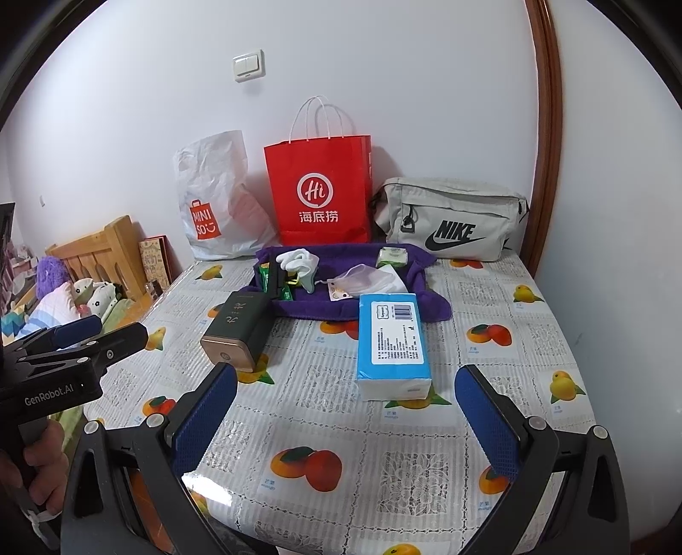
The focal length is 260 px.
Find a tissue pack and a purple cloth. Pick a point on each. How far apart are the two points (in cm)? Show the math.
Tissue pack: pixel (394, 370), depth ~ 29.5 cm
Purple cloth: pixel (337, 259), depth ~ 60.2 cm
Offset across the image ~ 18.3 cm
Depth offset = 60.2 - 29.5 = 30.7 cm
Distance = sqrt(offset across the image**2 + depth offset**2) = sqrt(18.3**2 + 30.7**2) = 35.7 cm
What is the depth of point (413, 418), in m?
0.30
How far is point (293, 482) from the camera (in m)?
0.23
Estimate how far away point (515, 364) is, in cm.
33.8
